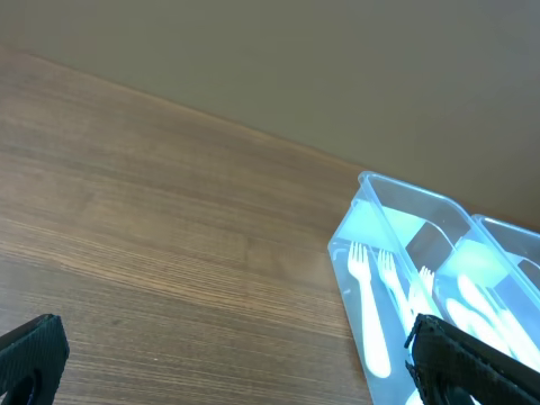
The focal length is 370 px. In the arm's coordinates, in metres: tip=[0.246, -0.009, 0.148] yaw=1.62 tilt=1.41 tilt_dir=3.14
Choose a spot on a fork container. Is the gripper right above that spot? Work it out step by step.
Fork container: pixel (359, 226)
Spot straight below the gripper: below the image
Error right in the image ≈ 0.174 m
Error up in the image ≈ 0.245 m
Image right, in the arm's axes = (cos(yaw), sin(yaw)) = (cos(1.62), sin(1.62)) = (-0.049, 0.999)
Image up, in the arm's axes = (-sin(yaw), cos(yaw)) = (-0.999, -0.049)
Move = error right × image right + error up × image up = 0.174 × (-0.049, 0.999) + 0.245 × (-0.999, -0.049) = (-0.253, 0.162) m
Target = tip + move = (0.246, -0.009) + (-0.253, 0.162) = (-0.007, 0.153) m
Length of the move = √((-0.253)² + 0.162²) = 0.300 m
Lined up (within 0.02 m)? 0.300 ≥ 0.02, so no
